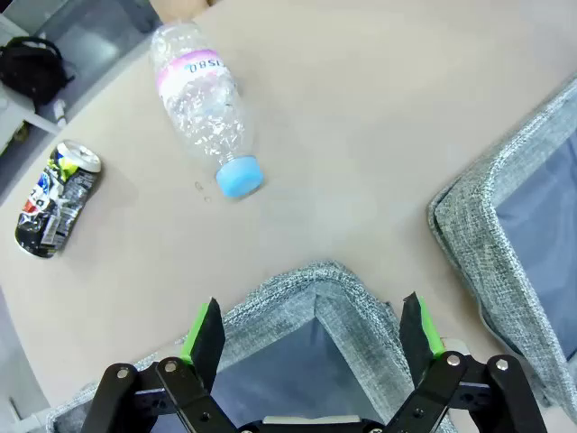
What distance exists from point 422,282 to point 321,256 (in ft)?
0.255

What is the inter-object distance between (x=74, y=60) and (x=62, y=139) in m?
1.816

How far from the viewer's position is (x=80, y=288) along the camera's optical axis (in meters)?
0.273

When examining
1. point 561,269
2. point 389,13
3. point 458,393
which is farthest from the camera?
point 389,13

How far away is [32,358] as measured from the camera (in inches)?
10.98

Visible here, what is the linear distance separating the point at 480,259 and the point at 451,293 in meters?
0.069

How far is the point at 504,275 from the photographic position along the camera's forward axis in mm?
143

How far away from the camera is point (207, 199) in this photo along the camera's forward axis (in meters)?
0.259

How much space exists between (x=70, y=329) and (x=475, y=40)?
488mm

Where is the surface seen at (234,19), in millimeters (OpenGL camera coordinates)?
(-57, 198, -276)

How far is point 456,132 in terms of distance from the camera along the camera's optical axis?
0.231 m

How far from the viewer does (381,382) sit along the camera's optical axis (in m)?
0.214

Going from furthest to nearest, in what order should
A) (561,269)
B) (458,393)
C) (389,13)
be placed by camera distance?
(389,13) > (561,269) > (458,393)

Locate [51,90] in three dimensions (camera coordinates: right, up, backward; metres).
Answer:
(-1.398, 0.758, -1.417)

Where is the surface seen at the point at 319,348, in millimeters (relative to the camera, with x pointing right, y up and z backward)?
(20, -93, -226)

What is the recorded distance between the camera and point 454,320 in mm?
217

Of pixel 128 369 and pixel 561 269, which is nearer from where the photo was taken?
pixel 128 369

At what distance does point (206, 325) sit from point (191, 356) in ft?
0.072

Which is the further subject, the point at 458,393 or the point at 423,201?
the point at 423,201

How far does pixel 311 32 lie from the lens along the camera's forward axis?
26.1 cm

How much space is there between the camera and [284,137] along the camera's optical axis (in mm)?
254

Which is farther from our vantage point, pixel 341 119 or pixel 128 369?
pixel 341 119

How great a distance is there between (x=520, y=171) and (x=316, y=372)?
21.9 cm
